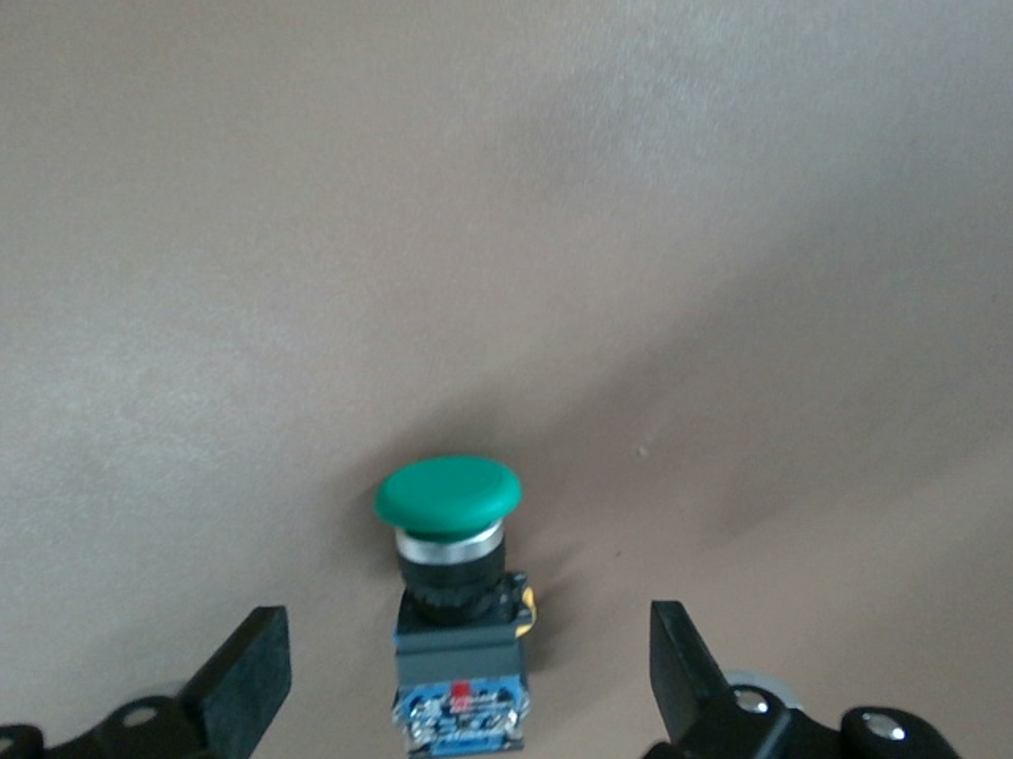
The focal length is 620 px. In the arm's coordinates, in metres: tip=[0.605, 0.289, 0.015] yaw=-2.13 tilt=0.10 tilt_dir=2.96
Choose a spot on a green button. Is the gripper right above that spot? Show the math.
Green button: at (450, 538)
Spot straight below the gripper: (473, 617)
Gap right in the image ≈ -0.005 m
Gap up in the image ≈ 0.024 m
Image right, in the arm's axes = (cos(yaw), sin(yaw)) = (cos(-2.13), sin(-2.13)) = (-0.531, -0.848)
Image up, in the arm's axes = (-sin(yaw), cos(yaw)) = (0.848, -0.531)
Move = gap right × image right + gap up × image up = -0.005 × (-0.531, -0.848) + 0.024 × (0.848, -0.531) = (0.023, -0.009) m
Goal = tip + move = (0.605, 0.289) + (0.023, -0.009) = (0.628, 0.280) m
Length of the move = √(0.023² + (-0.009)²) = 0.025 m
Lined up (within 0.02 m)? 0.025 ≥ 0.02, so no
